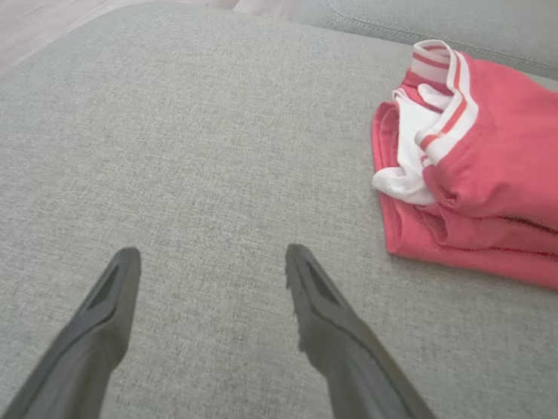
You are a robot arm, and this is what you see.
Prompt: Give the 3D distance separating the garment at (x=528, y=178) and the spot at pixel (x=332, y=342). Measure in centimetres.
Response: Around 13.9 cm.

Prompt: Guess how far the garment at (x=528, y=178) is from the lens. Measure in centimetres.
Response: Around 17.4 cm.

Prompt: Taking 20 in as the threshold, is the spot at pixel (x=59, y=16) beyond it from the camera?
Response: Yes.

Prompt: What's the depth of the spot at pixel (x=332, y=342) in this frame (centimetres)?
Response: Around 8.0 cm.

